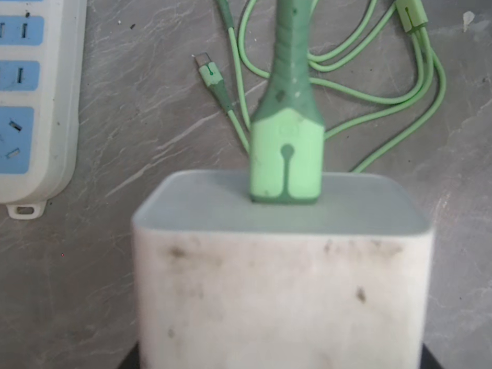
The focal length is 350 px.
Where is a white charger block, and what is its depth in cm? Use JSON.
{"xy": [282, 296], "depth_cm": 5.8}
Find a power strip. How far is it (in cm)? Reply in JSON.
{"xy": [16, 139], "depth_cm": 18.8}
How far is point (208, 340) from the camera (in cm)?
6.0
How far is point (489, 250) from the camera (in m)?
0.213
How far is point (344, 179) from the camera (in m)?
0.081
